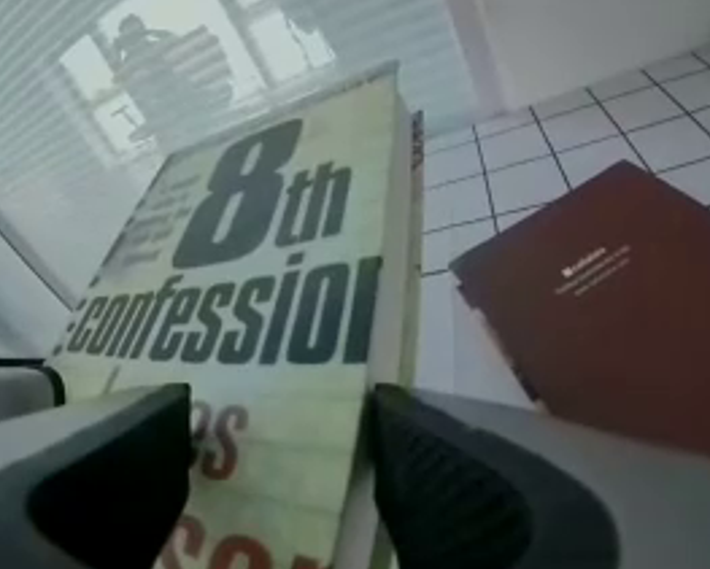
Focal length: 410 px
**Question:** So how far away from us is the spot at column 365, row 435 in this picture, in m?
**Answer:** 0.10 m

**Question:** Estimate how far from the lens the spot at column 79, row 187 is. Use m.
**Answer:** 0.64 m

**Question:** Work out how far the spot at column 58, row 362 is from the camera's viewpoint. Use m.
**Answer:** 0.14 m

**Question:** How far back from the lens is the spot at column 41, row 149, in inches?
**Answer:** 23 in

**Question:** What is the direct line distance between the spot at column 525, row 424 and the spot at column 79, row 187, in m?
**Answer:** 0.81 m

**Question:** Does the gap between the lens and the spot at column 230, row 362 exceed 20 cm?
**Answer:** Nope

